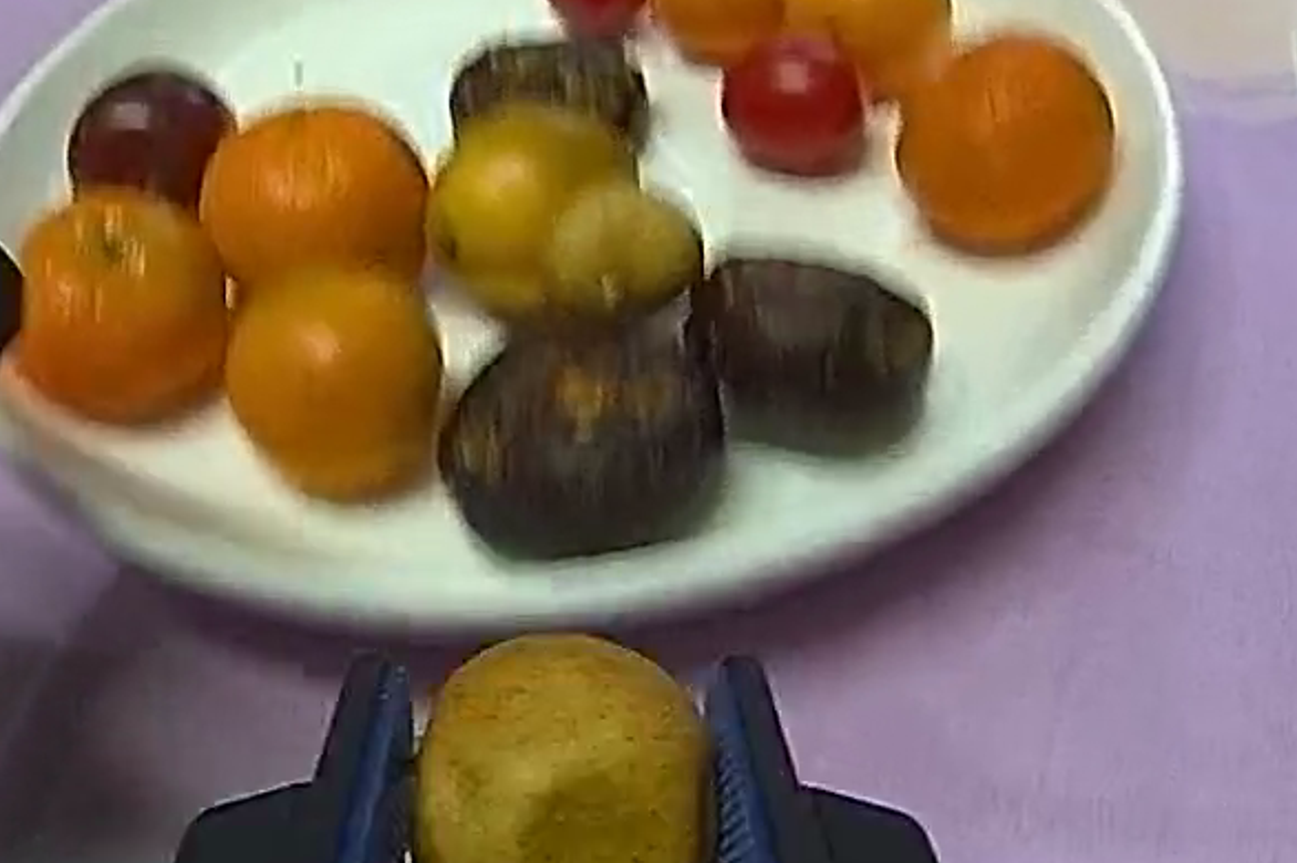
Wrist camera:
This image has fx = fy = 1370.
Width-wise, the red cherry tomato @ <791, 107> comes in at 3.0 cm.
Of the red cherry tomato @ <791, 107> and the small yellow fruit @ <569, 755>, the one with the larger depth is the red cherry tomato.
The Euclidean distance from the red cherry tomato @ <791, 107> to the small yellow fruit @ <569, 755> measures 19.5 cm.
